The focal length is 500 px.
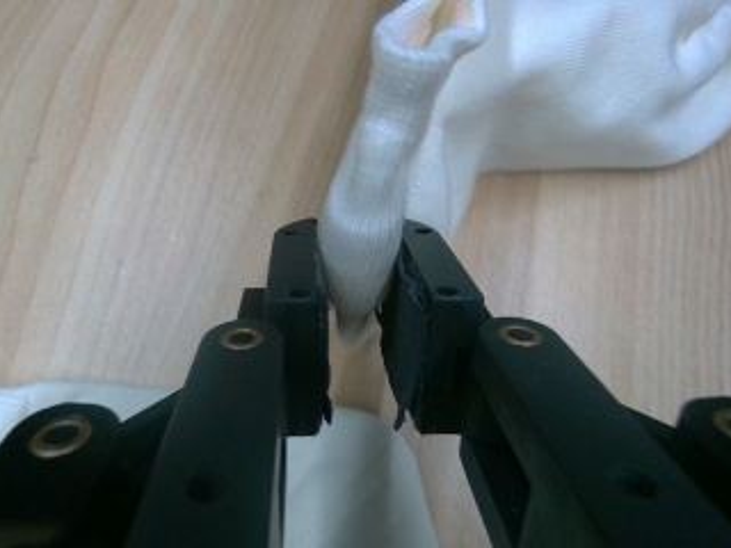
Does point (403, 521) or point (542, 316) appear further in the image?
point (542, 316)

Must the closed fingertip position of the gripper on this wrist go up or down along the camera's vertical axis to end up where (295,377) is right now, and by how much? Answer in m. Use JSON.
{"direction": "down", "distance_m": 0.022}

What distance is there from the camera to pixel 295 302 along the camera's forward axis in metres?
0.078

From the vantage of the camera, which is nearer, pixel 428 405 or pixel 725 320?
pixel 428 405

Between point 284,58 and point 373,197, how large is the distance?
0.102m

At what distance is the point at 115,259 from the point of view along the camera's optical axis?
134 millimetres

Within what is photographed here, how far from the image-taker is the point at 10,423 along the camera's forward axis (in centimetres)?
10.5

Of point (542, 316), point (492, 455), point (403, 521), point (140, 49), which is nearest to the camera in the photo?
point (492, 455)

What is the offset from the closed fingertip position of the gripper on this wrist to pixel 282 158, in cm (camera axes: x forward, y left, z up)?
(4.0, 2.0, 3.0)

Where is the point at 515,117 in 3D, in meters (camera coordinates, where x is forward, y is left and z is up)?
(0.123, -0.036, 0.038)

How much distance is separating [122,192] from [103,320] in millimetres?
40

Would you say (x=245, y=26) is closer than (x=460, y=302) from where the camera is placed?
No

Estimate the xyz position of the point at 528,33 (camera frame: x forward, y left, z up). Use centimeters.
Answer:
(12.0, -3.8, 5.7)

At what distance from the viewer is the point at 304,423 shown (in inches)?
3.31

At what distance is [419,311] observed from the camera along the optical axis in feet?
0.273

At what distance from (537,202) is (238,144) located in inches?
3.53

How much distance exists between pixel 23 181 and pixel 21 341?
0.051m

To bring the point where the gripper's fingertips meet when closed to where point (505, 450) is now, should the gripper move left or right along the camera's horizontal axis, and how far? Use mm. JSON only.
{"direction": "right", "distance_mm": 26}

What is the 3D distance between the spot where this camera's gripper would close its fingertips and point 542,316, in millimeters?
59

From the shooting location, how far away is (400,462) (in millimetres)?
117

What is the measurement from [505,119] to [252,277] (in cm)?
7.5

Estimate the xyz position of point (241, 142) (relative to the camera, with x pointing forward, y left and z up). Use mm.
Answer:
(150, 38, 40)

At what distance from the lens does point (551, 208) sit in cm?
14.5

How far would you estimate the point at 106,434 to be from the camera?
0.058m

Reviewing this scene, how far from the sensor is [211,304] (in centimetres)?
13.0

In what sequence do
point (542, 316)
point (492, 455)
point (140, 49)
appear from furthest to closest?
point (140, 49), point (542, 316), point (492, 455)

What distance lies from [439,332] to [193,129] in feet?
0.365
